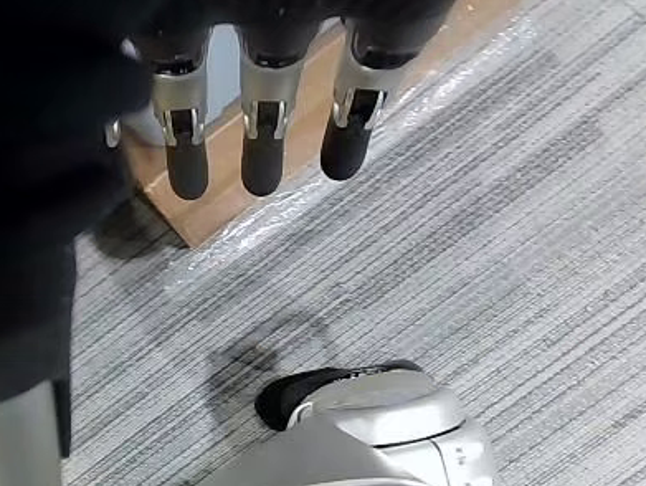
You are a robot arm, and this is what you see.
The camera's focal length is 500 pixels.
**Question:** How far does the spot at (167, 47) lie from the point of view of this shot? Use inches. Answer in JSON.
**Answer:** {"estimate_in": 4.8}

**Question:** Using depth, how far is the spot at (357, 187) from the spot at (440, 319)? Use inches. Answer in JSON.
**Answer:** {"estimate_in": 7.0}

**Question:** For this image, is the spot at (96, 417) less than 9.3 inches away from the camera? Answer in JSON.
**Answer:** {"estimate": false}

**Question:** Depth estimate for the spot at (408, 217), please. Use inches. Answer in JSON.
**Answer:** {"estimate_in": 23.9}

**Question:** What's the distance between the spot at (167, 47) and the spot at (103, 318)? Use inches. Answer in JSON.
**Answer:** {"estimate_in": 20.4}

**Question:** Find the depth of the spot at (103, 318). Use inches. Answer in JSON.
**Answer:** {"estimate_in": 22.3}

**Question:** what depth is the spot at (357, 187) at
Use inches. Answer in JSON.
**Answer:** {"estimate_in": 24.2}

